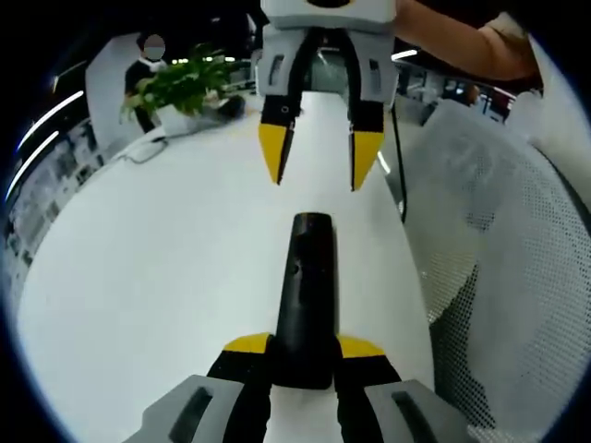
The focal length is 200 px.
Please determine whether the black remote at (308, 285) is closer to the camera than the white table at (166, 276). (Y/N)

Y

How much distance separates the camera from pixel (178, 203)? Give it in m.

0.236 m

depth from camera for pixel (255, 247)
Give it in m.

0.183 m

